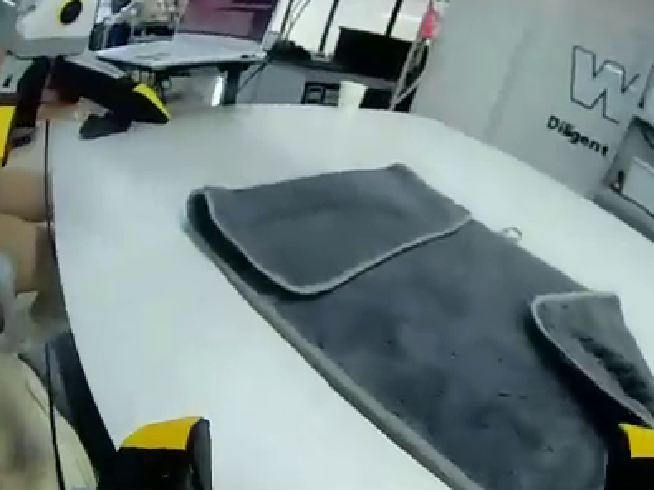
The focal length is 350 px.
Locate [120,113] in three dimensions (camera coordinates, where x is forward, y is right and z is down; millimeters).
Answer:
(264, -195, -119)

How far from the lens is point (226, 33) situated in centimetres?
62.8

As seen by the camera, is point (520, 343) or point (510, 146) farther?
point (510, 146)

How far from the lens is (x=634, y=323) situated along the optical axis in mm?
309

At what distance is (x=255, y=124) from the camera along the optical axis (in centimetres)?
62.8

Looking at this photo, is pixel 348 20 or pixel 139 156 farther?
pixel 348 20

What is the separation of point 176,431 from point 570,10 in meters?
3.093

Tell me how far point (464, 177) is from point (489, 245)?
28.2 cm

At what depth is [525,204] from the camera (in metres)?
0.597

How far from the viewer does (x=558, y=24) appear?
1.850 metres

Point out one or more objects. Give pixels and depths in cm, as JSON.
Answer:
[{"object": "towel", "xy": [429, 335], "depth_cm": 23.8}]

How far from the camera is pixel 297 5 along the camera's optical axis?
431.5 cm

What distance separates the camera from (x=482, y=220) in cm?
45.7

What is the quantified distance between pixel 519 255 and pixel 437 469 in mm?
310

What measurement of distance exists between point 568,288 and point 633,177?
2.072 m

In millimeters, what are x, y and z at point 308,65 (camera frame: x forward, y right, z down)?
(2255, -179, -1265)

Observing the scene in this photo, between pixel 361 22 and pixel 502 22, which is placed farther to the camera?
pixel 361 22

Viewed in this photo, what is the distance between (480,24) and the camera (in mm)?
2218
